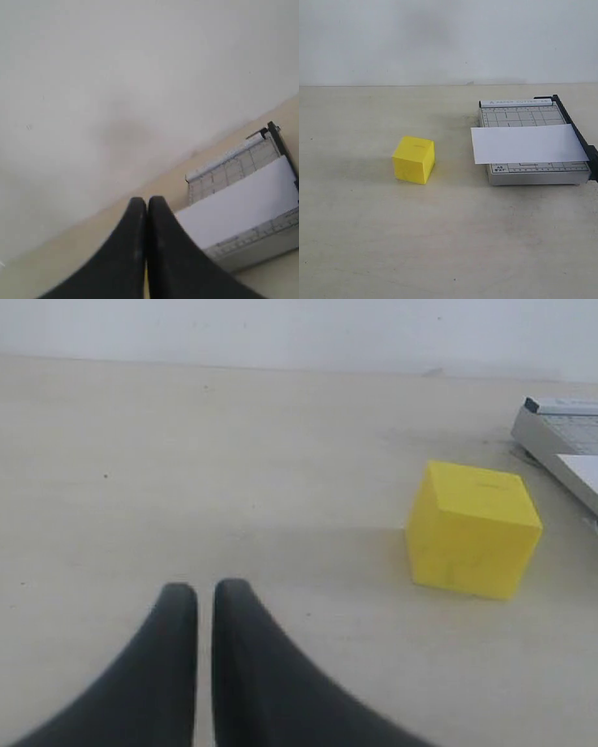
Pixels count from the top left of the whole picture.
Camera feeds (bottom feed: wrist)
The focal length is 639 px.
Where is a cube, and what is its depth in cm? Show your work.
Position in the image: (472, 530)
Opposite edges: (409, 518), (537, 543)
Span in pixels = sqrt((537 - 409)^2 + (543 - 518)^2) = 130 px
Actual span: about 8.2 cm
Depth = focal length * actual span / span in pixels = 639 * 8.2 / 130 = 40.3 cm
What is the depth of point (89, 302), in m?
0.657
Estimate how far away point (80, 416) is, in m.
0.559
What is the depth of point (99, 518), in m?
0.439
